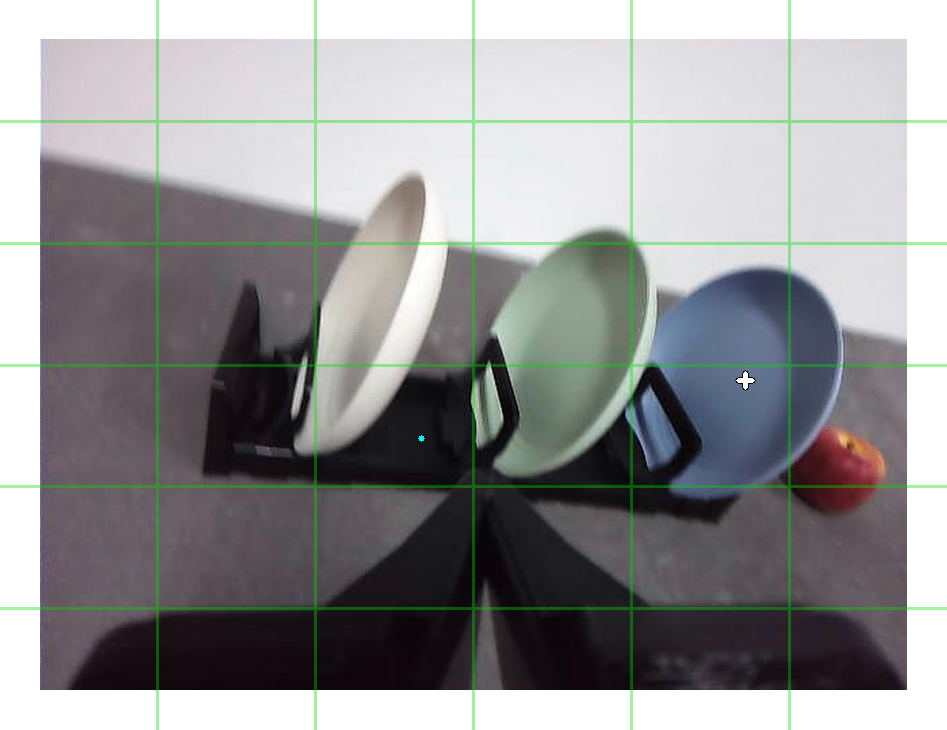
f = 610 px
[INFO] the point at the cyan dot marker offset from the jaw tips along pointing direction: 32.6 cm
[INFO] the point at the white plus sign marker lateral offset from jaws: right by 21.3 cm
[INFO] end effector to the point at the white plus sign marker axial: 36.4 cm
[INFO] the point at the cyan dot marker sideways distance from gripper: left by 5.0 cm
